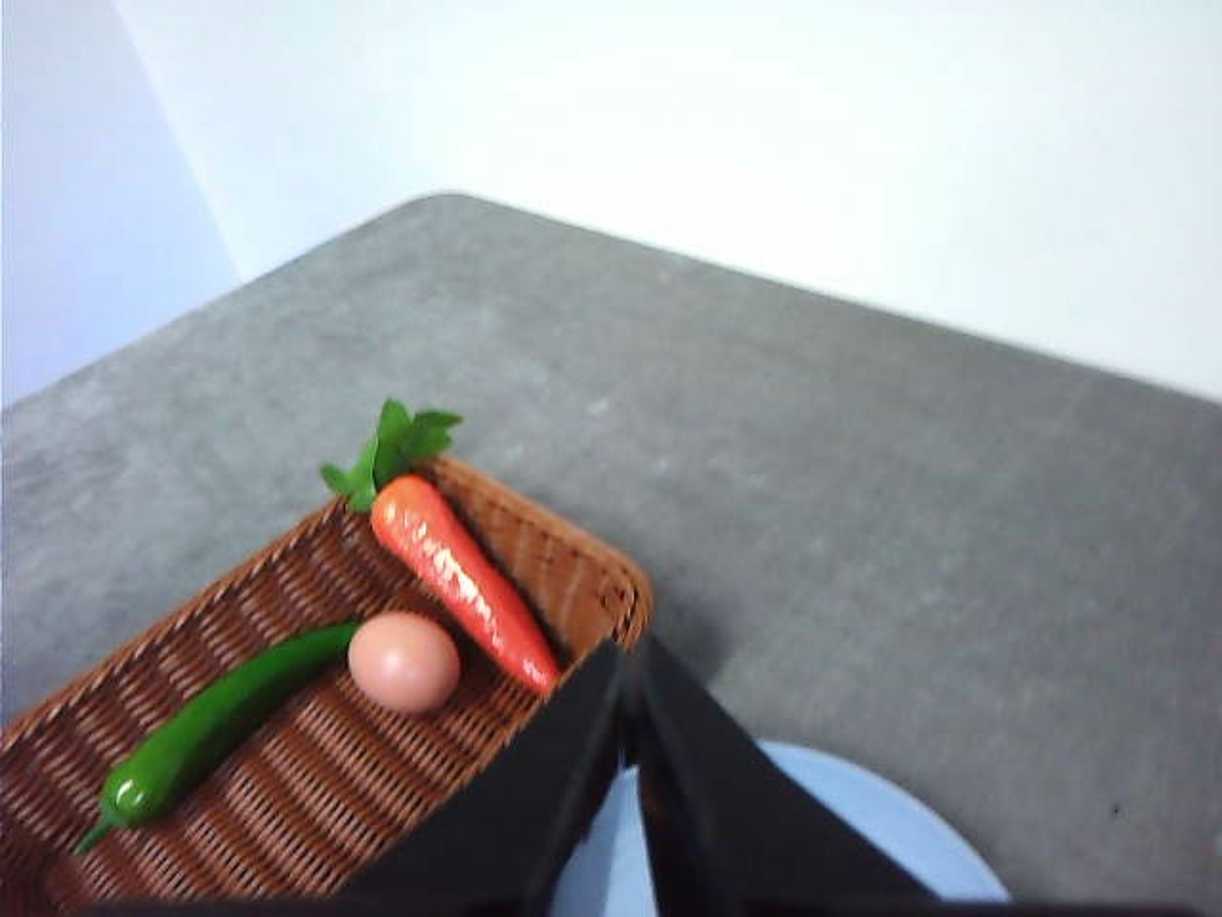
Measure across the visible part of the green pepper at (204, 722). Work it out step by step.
Real span ≈ 2.8 cm
Edge pixels: (188, 704), (228, 750)
Span in pixels = √((228 − 188)² + (750 − 704)²) = 61 px
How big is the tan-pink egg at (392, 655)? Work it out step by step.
Real span ≈ 5.5 cm
Edge pixels: (353, 636), (456, 687)
Span in pixels = √((456 − 353)² + (687 − 636)²) = 115 px
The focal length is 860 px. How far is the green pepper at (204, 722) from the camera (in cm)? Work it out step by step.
Depth = focal length × real span ÷ span in pixels = 860 × 2.8 ÷ 61 = 39.5 cm
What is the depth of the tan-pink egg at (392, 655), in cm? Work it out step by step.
Depth = focal length × real span ÷ span in pixels = 860 × 5.5 ÷ 115 = 41.1 cm
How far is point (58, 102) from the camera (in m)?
1.05
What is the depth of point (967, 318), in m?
0.62
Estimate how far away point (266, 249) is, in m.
1.38
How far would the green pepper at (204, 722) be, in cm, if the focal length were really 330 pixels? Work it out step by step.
Depth = focal length × real span ÷ span in pixels = 330 × 2.8 ÷ 61 = 15.1 cm
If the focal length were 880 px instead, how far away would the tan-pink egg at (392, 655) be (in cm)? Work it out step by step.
Depth = focal length × real span ÷ span in pixels = 880 × 5.5 ÷ 115 = 42.1 cm
